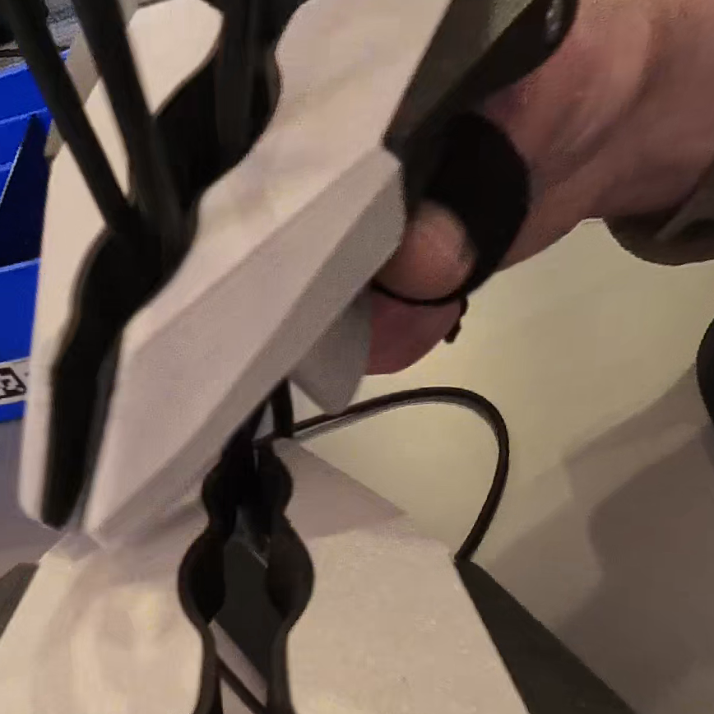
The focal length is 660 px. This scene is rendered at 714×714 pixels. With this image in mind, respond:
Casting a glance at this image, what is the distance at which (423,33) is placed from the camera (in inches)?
4.33

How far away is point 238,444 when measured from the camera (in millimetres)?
117

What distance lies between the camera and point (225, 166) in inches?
4.42

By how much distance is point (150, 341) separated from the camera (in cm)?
8.5

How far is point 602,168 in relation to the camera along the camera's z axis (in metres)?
0.209

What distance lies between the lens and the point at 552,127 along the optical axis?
17.5 cm

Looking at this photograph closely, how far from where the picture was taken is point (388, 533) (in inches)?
3.86

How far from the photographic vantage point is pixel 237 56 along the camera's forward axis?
0.346 ft

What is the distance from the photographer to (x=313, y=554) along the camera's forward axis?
0.092 metres
